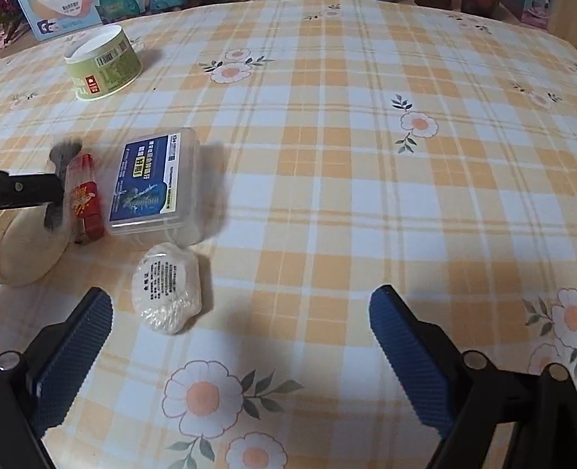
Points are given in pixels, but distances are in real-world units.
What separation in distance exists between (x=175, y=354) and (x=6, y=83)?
559 mm

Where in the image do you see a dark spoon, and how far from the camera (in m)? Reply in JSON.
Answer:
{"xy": [66, 151], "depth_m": 0.224}

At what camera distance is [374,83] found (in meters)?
0.270

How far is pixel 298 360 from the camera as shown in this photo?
155mm

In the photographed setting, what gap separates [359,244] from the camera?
187 mm

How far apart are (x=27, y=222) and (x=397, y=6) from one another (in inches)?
19.86

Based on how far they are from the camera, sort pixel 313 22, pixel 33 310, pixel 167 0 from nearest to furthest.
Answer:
pixel 33 310 < pixel 313 22 < pixel 167 0

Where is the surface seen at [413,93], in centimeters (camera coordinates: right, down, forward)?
(11.1, -11.6, 25.9)

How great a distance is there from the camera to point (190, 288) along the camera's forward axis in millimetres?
165

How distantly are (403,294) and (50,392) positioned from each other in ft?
0.522

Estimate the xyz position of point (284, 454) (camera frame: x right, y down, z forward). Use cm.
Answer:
(0.2, 10.0, 13.0)

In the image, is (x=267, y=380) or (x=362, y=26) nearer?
(x=267, y=380)

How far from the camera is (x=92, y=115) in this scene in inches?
10.95

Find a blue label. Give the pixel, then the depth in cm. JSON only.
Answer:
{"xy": [154, 182], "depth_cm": 18.5}

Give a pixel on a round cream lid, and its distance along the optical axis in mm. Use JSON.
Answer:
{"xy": [22, 248], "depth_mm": 195}

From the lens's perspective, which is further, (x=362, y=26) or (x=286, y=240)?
(x=362, y=26)

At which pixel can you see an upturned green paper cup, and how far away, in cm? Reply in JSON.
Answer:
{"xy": [102, 66], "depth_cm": 27.1}

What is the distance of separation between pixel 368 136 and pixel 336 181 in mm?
50

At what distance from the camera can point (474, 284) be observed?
168 mm

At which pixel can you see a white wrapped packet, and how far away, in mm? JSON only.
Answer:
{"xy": [168, 287], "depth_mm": 162}

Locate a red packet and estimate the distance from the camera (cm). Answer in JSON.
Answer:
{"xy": [85, 204], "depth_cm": 20.0}

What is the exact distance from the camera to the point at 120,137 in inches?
9.92

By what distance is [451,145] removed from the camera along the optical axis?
225 millimetres
